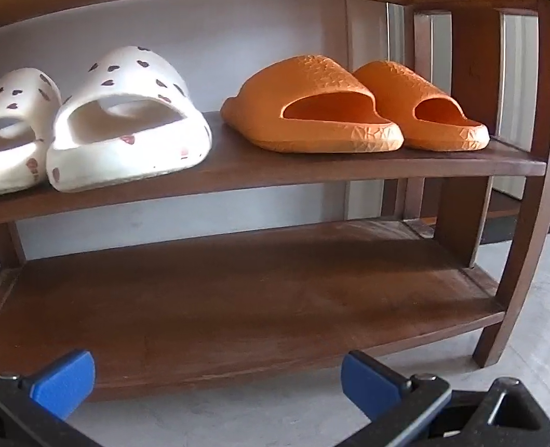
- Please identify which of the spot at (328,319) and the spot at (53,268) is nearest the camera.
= spot at (328,319)
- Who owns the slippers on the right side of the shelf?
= The photo can't show who owns them.
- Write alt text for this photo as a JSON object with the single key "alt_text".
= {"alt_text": "Two pairs of slippers on a wooden rack above an empty lower shelf, with a gripper's two fingers in the foreground."}
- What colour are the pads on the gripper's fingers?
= The pads on the gripper's fingers are blue.
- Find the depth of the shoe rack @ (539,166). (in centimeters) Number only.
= 34.2
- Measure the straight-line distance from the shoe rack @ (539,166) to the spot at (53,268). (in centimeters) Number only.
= 63.4
